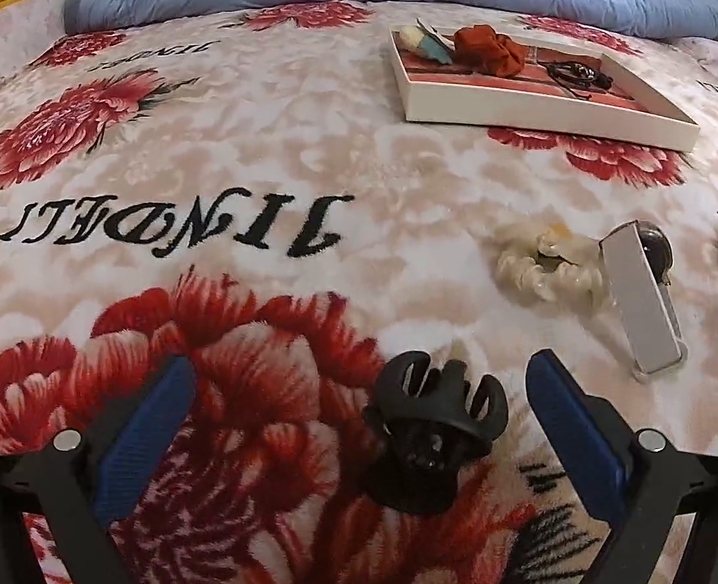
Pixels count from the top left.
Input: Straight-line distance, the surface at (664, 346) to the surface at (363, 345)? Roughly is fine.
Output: 13 centimeters
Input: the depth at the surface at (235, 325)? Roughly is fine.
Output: 17 centimeters
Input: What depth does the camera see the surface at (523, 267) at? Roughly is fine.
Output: 19 centimeters
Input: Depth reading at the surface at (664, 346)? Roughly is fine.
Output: 14 centimeters
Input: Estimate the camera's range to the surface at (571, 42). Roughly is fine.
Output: 54 centimeters
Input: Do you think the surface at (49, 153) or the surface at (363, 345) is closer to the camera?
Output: the surface at (363, 345)
